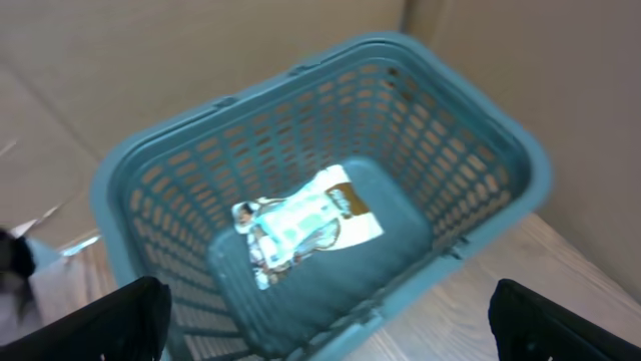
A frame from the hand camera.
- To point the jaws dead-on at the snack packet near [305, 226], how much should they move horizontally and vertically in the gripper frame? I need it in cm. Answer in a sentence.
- You'd move 2.4 cm left and 21.7 cm down.
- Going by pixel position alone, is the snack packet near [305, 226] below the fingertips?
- No.
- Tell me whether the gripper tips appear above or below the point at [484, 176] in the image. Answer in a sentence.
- In the image, the gripper tips are below the point at [484, 176].
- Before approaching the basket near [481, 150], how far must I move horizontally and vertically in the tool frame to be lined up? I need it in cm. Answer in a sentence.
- Shift 20.3 cm right and 7.4 cm down.
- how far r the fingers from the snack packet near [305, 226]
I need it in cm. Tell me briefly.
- About 42.1 cm from the snack packet near [305, 226].
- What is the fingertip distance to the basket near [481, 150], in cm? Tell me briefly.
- About 38.3 cm.
